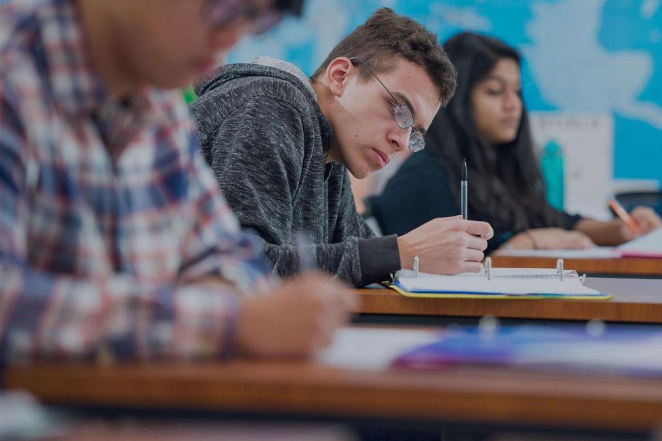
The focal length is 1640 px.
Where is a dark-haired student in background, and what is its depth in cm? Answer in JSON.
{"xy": [490, 163], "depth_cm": 365.7}
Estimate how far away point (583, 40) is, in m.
5.16
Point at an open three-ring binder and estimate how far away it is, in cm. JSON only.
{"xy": [496, 284], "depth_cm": 250.3}
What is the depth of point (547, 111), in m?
5.19
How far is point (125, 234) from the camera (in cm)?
183.9
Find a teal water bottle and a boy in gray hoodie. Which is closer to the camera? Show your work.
Teal water bottle: at (553, 173), depth ≈ 485.6 cm
Boy in gray hoodie: at (328, 140), depth ≈ 274.0 cm
Comparison: 274.0 < 485.6
Answer: boy in gray hoodie
